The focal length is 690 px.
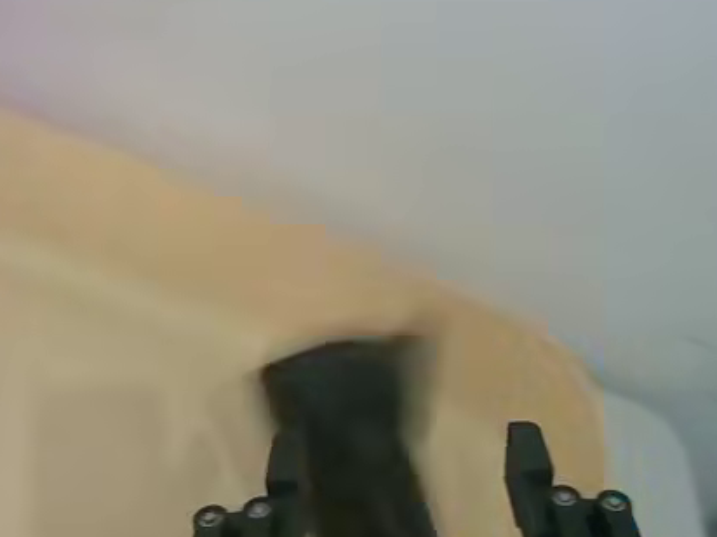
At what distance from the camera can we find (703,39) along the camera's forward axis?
0.30 metres

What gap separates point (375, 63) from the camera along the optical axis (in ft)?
1.14

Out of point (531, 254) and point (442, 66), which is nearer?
point (442, 66)

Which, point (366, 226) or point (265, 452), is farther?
point (366, 226)

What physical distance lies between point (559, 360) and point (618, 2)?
17.1 cm

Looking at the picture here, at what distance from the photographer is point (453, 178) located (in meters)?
0.38

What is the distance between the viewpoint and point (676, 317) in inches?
16.01

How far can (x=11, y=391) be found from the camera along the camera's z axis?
0.30 m

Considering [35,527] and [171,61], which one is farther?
[171,61]

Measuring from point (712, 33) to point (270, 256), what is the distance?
22.8 centimetres

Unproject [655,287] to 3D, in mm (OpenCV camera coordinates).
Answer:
(175, 11, 396)

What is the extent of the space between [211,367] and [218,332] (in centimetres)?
2.2

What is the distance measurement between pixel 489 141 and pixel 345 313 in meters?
0.12

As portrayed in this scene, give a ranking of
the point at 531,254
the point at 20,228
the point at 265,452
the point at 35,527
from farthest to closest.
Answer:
the point at 531,254, the point at 20,228, the point at 265,452, the point at 35,527

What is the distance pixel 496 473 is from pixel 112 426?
19.7 centimetres

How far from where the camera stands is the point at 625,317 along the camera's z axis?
1.365ft

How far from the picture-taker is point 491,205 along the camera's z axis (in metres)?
0.39

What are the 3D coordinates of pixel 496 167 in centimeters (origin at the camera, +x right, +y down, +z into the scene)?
(7.5, -5.4, 36.9)

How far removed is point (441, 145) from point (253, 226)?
109 mm

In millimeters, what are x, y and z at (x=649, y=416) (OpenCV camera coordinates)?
(199, 101, 452)

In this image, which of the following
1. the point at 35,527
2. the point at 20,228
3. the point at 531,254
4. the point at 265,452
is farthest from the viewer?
the point at 531,254

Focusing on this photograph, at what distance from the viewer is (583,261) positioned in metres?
0.40

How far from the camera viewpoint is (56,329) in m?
0.33
